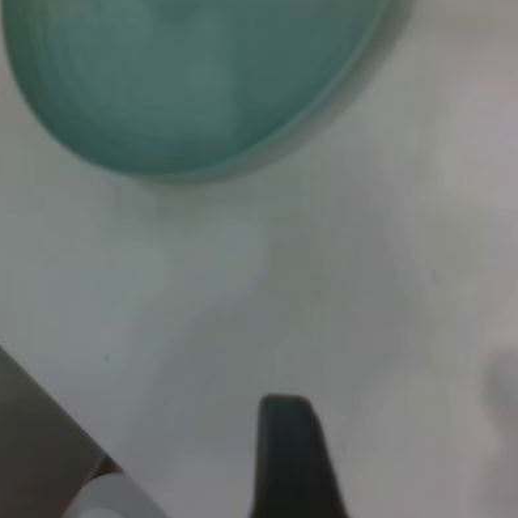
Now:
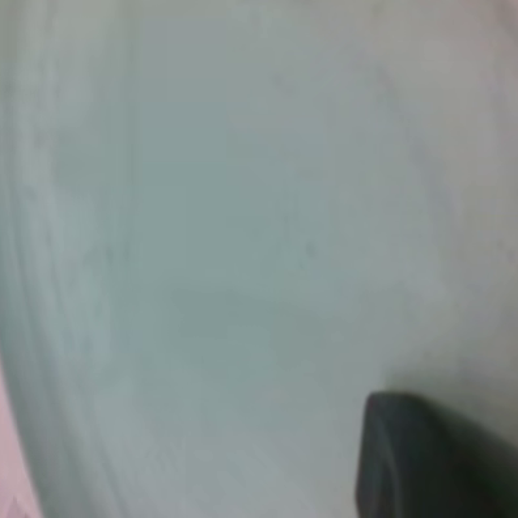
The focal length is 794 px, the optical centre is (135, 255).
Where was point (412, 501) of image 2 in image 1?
on the gripper
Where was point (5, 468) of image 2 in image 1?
[46, 369]
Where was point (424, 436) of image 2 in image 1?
on the gripper
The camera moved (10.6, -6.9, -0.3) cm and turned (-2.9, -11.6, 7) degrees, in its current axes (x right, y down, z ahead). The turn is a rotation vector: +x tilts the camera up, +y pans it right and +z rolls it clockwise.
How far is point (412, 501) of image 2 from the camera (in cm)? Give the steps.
Match in image 1: it moves with the camera, so can't triangulate
Estimated depth ≈ 9.3 cm
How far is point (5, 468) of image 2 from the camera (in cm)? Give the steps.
Match in image 1: (46, 369)
Lens distortion: small
Corrected for the turn = (46, 369) rotated by (2.9, 11.6, -7) degrees = (219, 328)
Parallax in x = 219 - 5 = 214 px
Pixels from centre = 219 - 135 = 84 px
Depth = (focal length · move right - pixels from centre · move ahead) / parallax = (794 · 10.6 - 84 · (-0.3)) / 214 = (8416.4 - (-25.2)) / 214 = 8441.6 / 214 = 39.4 cm
